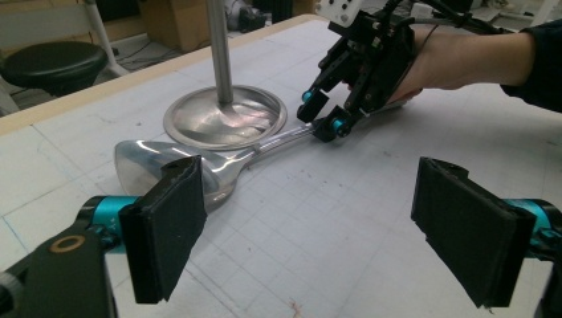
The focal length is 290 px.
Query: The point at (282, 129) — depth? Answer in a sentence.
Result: Judging by eye, the point at (282, 129) is 33.6 cm from the camera.
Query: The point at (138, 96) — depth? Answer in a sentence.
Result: Judging by eye, the point at (138, 96) is 38.6 cm from the camera.
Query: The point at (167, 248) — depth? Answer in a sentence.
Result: Judging by eye, the point at (167, 248) is 7.3 cm from the camera.
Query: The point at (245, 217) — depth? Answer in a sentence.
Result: Judging by eye, the point at (245, 217) is 23.8 cm from the camera.
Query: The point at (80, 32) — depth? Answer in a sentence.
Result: Judging by eye, the point at (80, 32) is 167.1 cm from the camera.
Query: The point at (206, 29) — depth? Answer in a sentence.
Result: Judging by eye, the point at (206, 29) is 223.4 cm from the camera.
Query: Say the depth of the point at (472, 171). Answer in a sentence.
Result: Along the camera's viewing axis, the point at (472, 171) is 28.9 cm out.
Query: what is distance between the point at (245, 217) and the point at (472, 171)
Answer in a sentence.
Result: The segment joining the point at (245, 217) and the point at (472, 171) has a length of 23.1 cm.
